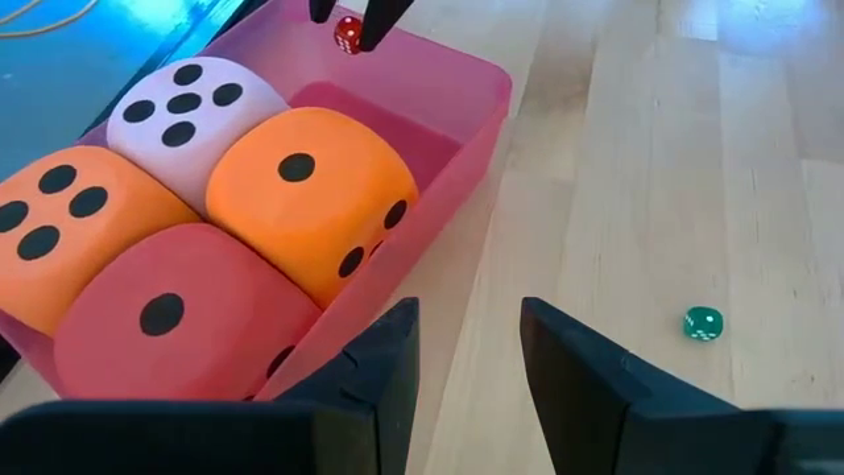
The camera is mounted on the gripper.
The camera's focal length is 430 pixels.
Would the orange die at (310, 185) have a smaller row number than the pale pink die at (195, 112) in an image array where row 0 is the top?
No
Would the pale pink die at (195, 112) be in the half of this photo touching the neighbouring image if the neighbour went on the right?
No
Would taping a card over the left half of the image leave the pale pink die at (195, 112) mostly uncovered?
No
